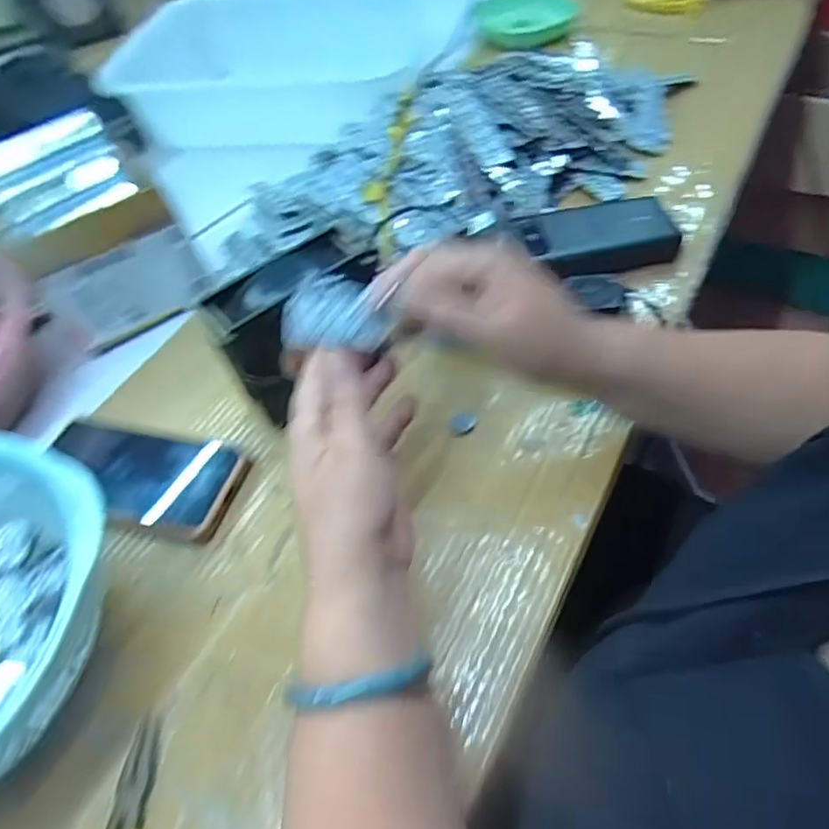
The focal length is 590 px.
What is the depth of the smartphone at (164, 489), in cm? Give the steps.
Edge pixels: (52, 444), (246, 477)
True size parallel to the image plane ≈ 14.8 cm
Size in the image = sqrt((246 - 52)^2 + (477 - 444)^2) = 197 px
Distance from the camera = focal length * true size / size in the image = 590 * 14.8 / 197 = 44.3 cm
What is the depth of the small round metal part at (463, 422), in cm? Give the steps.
Edge pixels: (449, 423), (477, 423)
True size parallel to the image plane ≈ 2.2 cm
Size in the image = 477 - 449 = 28 px
Distance from the camera = focal length * true size / size in the image = 590 * 2.2 / 28 = 46.4 cm
